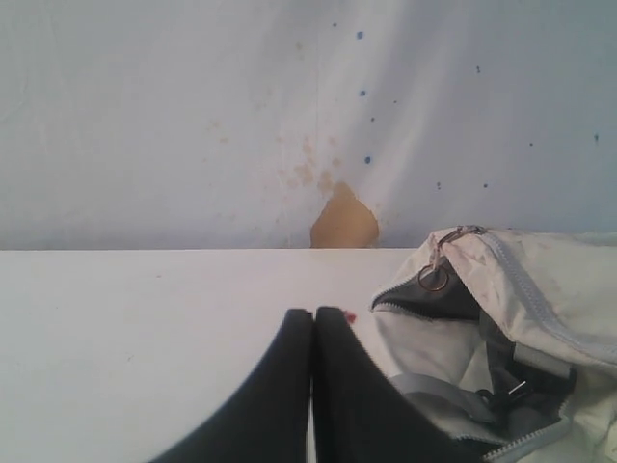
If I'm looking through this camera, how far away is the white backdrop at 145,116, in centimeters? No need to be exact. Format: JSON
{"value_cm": 76}

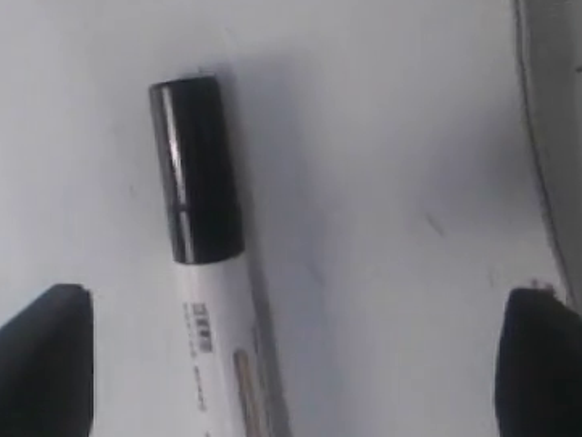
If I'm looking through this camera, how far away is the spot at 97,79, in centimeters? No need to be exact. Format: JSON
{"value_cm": 15}

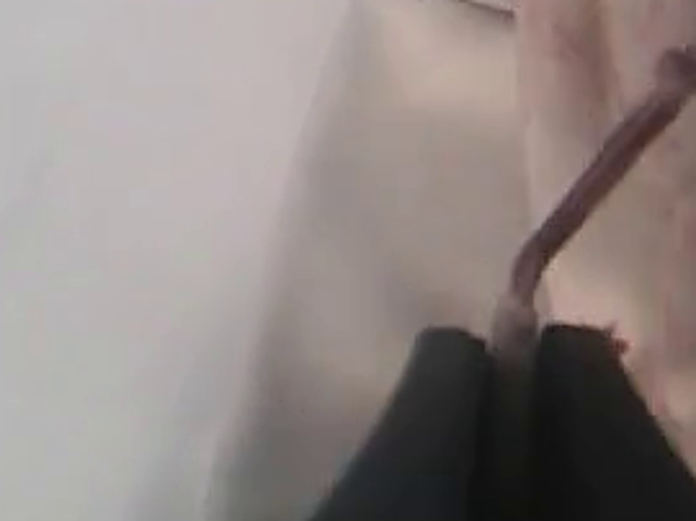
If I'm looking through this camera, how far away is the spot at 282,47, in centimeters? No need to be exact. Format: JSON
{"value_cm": 33}

